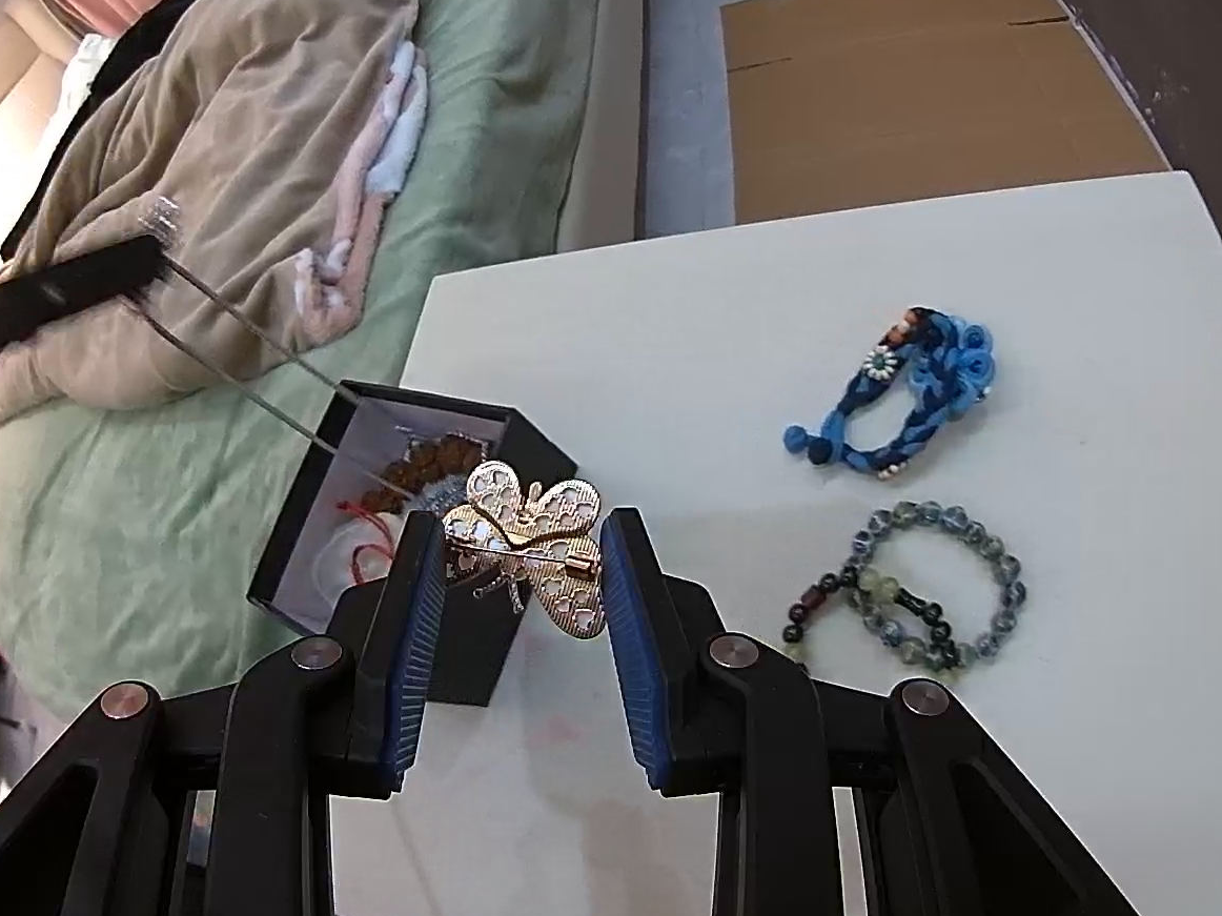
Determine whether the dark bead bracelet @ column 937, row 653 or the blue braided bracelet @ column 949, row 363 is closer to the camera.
The dark bead bracelet
